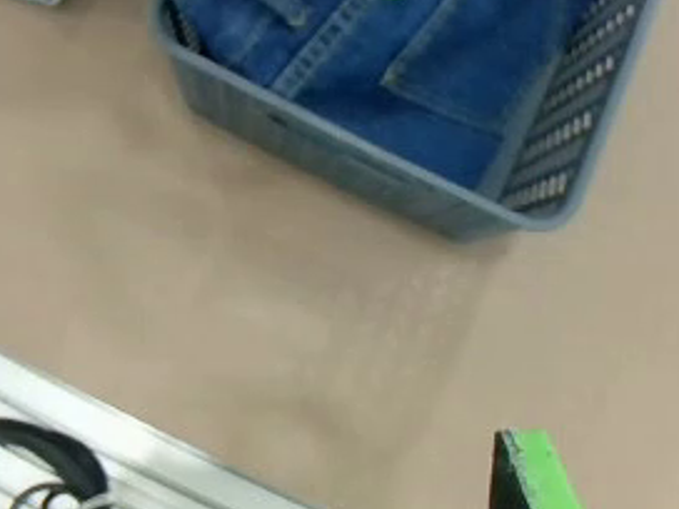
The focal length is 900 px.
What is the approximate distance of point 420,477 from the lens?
51.4 centimetres

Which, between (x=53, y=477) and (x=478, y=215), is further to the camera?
(x=53, y=477)

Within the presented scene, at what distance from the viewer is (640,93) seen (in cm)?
56.2

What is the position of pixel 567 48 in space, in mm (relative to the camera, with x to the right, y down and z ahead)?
(142, -130, 546)

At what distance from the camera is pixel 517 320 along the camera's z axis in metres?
0.53

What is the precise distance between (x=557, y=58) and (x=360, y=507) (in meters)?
0.30

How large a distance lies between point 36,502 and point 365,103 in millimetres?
371

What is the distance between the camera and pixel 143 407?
1.637ft

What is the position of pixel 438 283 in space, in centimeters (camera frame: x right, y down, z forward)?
(5.8, 1.7, 52.9)

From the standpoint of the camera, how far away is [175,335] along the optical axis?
1.661ft

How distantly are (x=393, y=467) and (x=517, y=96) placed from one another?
23.4 centimetres

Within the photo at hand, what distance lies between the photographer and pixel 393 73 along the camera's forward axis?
457 millimetres

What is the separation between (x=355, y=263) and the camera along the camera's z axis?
52.4 centimetres

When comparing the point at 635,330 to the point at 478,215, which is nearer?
the point at 478,215

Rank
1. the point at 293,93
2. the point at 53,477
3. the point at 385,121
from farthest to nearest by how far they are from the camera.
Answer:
the point at 53,477
the point at 385,121
the point at 293,93

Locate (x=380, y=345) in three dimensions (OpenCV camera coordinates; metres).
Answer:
(0.023, 0.053, 0.521)

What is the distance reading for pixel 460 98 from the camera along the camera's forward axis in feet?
1.65

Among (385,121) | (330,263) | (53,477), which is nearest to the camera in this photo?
(385,121)

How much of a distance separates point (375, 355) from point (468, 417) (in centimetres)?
6.6

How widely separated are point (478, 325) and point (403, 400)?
0.06 metres

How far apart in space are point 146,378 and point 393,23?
237 millimetres

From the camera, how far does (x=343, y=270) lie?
1.716 ft

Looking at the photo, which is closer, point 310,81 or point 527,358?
point 310,81
